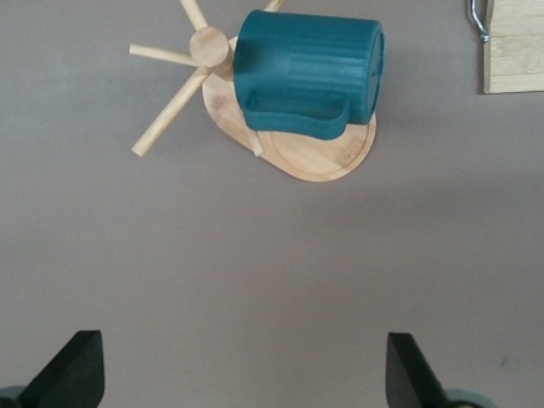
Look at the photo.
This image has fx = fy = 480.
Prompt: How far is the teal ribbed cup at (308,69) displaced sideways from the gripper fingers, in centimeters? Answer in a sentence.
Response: To line the gripper up with the teal ribbed cup at (308,69), it needs to move 3.4 centimeters right.

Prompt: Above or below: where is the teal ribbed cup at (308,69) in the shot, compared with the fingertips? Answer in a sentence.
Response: In the shot, the teal ribbed cup at (308,69) is above the fingertips.

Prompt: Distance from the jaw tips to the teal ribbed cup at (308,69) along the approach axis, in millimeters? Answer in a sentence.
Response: To be level with the teal ribbed cup at (308,69), the gripper must still advance 184 millimeters.

